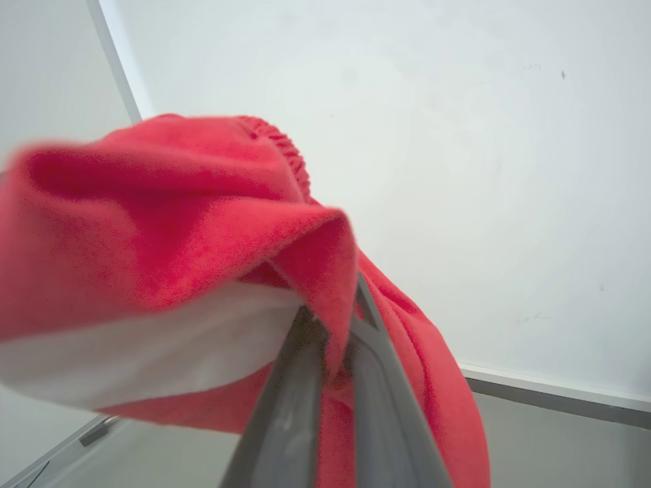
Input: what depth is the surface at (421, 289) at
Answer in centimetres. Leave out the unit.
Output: 65.6
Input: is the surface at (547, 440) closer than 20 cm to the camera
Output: No.
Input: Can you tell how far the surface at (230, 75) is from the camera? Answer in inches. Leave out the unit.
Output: 28.8
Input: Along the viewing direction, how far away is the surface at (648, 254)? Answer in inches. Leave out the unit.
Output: 16.1
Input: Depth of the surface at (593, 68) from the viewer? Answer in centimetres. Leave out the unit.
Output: 38.5
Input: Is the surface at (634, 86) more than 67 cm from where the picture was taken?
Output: No.
